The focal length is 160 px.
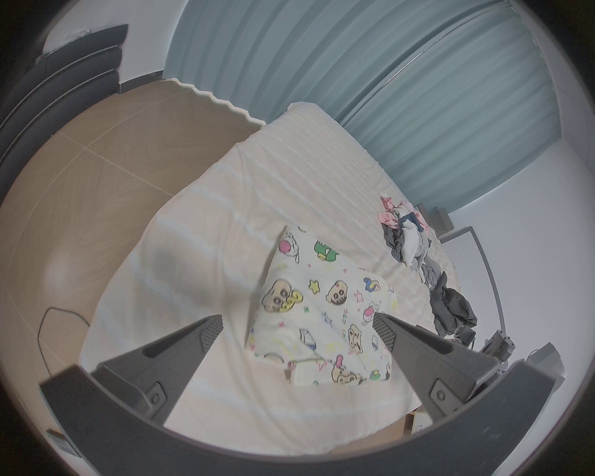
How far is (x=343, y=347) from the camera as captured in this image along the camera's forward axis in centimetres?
20.1

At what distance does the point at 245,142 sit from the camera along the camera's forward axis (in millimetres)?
363

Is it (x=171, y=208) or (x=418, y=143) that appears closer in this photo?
(x=171, y=208)

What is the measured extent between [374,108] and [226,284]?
1.440 m

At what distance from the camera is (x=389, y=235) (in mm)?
546

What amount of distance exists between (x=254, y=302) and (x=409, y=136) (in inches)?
62.42

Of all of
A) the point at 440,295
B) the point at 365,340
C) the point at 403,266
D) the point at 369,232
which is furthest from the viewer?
the point at 440,295

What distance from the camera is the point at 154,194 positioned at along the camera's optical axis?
0.532m

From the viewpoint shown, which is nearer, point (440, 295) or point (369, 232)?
point (369, 232)

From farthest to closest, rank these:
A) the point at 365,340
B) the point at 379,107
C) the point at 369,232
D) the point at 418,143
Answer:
the point at 418,143 → the point at 379,107 → the point at 369,232 → the point at 365,340

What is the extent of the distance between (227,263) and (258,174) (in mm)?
203

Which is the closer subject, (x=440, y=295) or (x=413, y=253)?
(x=413, y=253)

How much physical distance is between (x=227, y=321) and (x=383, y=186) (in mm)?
988

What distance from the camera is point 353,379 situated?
201 mm

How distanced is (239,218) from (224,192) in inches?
2.22

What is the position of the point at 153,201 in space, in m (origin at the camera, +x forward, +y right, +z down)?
(0.523, -0.599, -0.154)

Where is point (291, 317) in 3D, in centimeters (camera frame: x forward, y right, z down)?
(17.5, -0.7, 9.3)

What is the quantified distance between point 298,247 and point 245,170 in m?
0.194

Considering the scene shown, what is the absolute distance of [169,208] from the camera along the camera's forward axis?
8.15 inches

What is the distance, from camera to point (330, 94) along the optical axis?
92.6cm

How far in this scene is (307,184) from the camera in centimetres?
40.4

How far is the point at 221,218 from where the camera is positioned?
234mm

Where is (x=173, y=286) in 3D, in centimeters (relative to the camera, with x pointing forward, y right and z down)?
(15.9, -14.8, 5.8)
